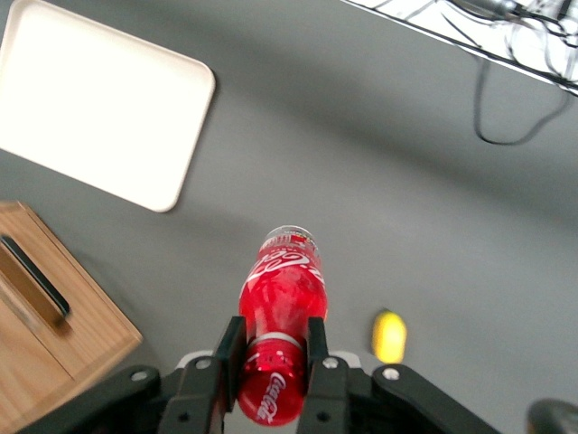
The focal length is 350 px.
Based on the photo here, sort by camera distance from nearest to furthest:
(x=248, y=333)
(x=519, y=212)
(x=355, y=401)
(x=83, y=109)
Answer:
(x=355, y=401) → (x=248, y=333) → (x=519, y=212) → (x=83, y=109)

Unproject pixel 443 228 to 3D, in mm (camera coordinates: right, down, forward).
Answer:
(254, 18, 586)

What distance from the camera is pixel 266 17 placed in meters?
0.571

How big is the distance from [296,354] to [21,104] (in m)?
0.742

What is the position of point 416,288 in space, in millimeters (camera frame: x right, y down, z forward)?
(214, 124, 601)

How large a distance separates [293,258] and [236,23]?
0.522m

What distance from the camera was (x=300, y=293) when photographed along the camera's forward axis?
167 millimetres

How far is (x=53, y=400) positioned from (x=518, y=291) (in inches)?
28.31

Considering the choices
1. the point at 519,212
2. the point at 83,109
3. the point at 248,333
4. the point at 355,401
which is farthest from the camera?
the point at 83,109

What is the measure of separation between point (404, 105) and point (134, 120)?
46.4cm

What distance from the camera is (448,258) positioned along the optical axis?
59.1 cm

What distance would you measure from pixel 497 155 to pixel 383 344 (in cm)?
36.3

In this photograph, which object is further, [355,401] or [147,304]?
[147,304]

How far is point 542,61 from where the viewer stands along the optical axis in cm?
54.4

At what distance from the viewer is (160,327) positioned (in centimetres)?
65.0

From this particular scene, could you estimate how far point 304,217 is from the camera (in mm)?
603

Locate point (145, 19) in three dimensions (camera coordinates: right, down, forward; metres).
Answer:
(-0.251, -0.337, 0.587)

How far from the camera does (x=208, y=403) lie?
0.284ft

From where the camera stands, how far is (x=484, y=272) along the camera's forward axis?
58.9cm

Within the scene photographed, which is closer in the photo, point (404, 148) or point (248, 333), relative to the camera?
point (248, 333)

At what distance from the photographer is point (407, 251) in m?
0.595

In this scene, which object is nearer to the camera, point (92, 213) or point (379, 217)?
point (379, 217)

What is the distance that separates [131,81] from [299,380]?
63.1 centimetres
